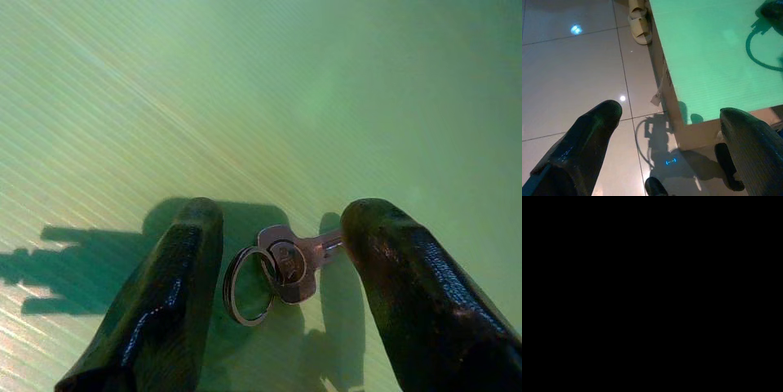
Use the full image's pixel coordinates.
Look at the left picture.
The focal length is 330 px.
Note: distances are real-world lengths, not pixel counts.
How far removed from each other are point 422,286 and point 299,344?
2.28 inches

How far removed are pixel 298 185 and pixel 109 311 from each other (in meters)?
0.08

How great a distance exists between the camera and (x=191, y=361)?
0.227ft

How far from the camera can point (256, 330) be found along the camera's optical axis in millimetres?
104

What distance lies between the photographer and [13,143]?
9.2cm

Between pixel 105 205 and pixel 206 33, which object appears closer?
pixel 105 205

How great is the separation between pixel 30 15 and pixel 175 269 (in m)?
0.10

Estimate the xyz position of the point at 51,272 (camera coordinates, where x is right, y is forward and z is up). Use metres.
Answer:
(-0.056, 0.088, -0.021)

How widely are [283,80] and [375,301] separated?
9.2cm

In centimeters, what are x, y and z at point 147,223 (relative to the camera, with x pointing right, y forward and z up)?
(-3.5, 10.1, -0.9)

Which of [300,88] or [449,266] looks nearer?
[449,266]

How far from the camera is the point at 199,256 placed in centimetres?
7.3

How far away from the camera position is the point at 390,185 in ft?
0.48

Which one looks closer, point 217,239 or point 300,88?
point 217,239

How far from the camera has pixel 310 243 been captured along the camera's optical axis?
118 millimetres

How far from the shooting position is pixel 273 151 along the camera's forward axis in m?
0.12

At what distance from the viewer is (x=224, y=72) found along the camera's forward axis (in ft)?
0.41
